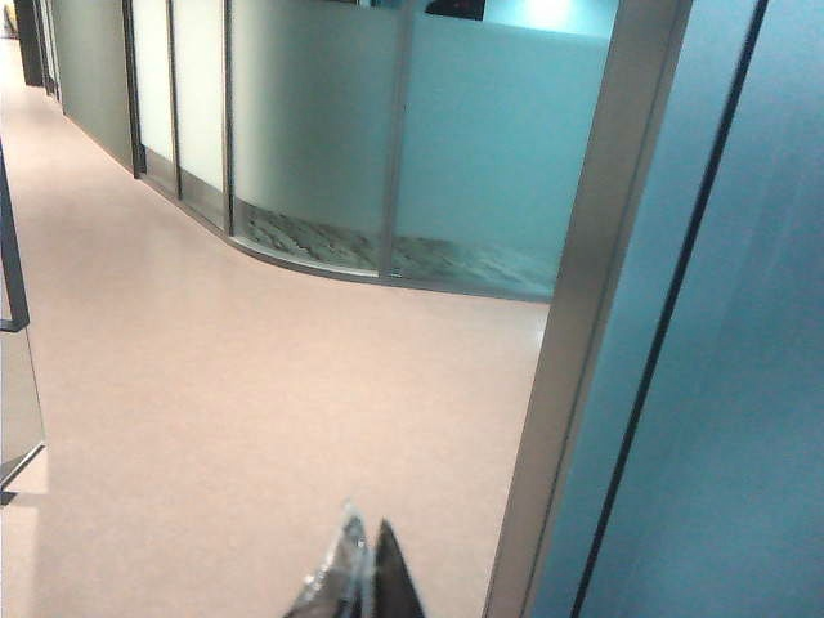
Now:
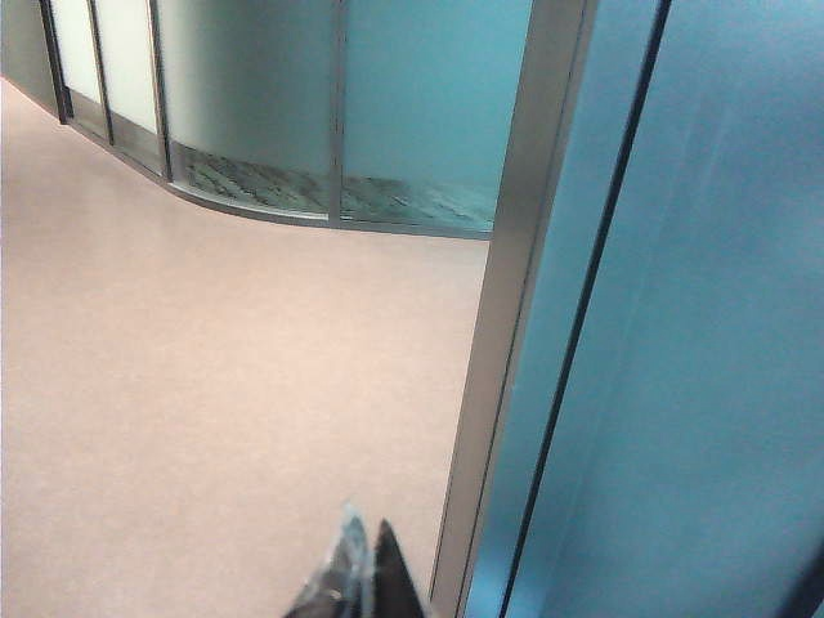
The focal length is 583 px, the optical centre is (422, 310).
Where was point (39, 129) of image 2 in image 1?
[114, 182]
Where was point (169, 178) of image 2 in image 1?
[230, 232]
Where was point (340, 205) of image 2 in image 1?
[390, 263]
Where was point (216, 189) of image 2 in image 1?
[274, 244]
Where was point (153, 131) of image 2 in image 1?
[219, 189]
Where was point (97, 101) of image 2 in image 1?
[169, 159]
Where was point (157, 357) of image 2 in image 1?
[205, 403]
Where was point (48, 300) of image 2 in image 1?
[108, 342]
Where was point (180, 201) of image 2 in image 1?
[239, 254]
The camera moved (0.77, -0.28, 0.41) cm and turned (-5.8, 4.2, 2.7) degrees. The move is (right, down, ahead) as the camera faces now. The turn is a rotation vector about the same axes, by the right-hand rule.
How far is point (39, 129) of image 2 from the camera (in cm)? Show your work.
Same point in image 1: (114, 182)
Lens distortion: small
Without the rotation = (114, 182) rotated by (5.8, -4.2, -2.7) degrees = (40, 128)
Disparity in x = 40 - 39 = 1 px, too small to triangulate
Depth ≈ 303.8 cm
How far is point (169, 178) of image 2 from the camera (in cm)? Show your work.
Same point in image 1: (230, 232)
Lens distortion: small
Without the rotation = (230, 232) rotated by (5.8, -4.2, -2.7) degrees = (172, 178)
Disparity in x = 172 - 169 = 3 px, too small to triangulate
Depth ≈ 253.6 cm
